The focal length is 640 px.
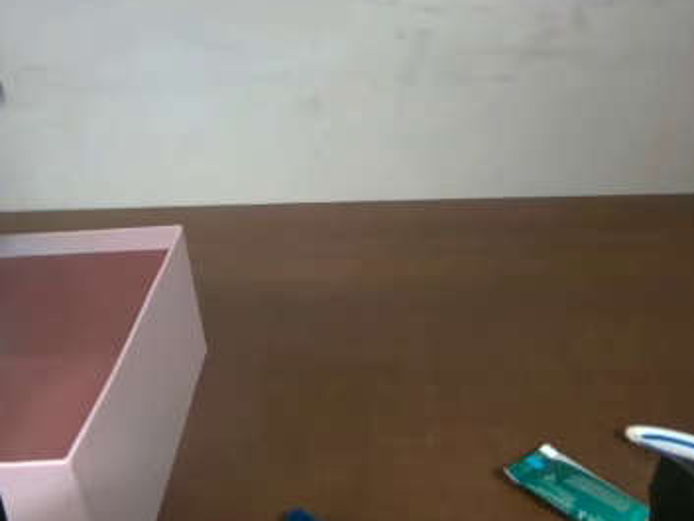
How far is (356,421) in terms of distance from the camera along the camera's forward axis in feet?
1.176

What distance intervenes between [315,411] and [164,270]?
11.8 cm

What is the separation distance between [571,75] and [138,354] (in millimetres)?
454

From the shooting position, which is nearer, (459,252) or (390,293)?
(390,293)

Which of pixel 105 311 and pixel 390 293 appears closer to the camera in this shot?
pixel 105 311

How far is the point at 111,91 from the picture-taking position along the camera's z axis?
60.2 centimetres

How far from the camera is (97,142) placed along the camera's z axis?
62.9 cm

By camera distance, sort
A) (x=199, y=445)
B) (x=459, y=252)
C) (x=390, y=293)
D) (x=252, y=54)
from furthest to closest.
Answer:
(x=252, y=54)
(x=459, y=252)
(x=390, y=293)
(x=199, y=445)

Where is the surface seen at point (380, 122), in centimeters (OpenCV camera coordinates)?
(3.0, -12.8, 60.1)

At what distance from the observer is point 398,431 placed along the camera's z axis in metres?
0.351

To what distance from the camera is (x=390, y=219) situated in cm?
59.8

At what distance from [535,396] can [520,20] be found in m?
0.336

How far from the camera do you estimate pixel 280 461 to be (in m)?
0.334

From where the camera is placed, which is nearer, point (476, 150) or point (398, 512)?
point (398, 512)

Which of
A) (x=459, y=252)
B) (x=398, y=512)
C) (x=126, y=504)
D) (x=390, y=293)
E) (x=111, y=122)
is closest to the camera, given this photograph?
(x=126, y=504)

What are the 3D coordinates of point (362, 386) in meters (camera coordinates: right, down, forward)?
(0.009, 0.076, 0.385)

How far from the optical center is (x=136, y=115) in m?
0.613

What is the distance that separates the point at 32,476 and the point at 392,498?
16.8 cm

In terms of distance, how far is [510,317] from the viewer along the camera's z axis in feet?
1.452

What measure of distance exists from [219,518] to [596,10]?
49.0cm

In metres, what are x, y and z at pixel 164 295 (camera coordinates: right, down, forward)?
(-0.097, 0.019, 0.332)

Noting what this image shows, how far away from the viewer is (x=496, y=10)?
0.548 metres

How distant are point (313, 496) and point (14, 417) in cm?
19.4
